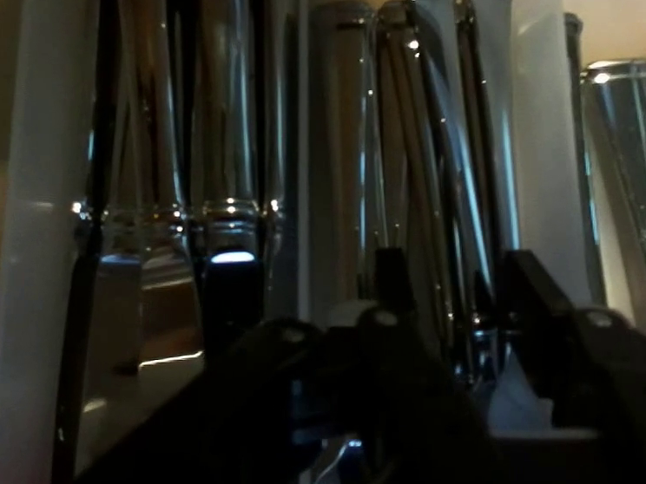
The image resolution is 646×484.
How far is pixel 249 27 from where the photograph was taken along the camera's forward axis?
0.194m

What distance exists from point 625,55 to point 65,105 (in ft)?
0.591

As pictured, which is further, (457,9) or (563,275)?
(457,9)

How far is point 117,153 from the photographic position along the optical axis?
18.7cm

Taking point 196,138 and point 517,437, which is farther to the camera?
point 196,138

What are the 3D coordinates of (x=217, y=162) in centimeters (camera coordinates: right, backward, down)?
(-3.1, -18.5, -2.3)

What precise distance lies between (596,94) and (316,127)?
91 mm

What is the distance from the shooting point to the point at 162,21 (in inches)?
7.50

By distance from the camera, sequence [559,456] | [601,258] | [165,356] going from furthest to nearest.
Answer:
[601,258] > [165,356] > [559,456]

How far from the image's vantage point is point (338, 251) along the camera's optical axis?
194 mm

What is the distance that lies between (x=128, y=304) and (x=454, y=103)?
0.115 metres

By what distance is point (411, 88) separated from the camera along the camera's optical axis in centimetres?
20.1

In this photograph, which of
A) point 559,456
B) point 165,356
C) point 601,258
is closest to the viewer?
point 559,456

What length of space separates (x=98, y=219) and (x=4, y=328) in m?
0.043

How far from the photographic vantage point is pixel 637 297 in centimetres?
19.4

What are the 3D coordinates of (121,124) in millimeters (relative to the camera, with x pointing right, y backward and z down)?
(-59, -189, -35)

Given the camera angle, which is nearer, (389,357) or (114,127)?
(389,357)

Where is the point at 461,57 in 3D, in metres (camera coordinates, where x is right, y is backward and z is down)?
(0.044, -0.202, -0.059)

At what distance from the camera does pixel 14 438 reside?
0.154 meters

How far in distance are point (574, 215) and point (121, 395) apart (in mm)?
137

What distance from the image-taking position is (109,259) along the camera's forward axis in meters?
0.182

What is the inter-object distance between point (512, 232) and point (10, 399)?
0.142 meters

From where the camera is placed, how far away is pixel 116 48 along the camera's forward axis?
0.628ft
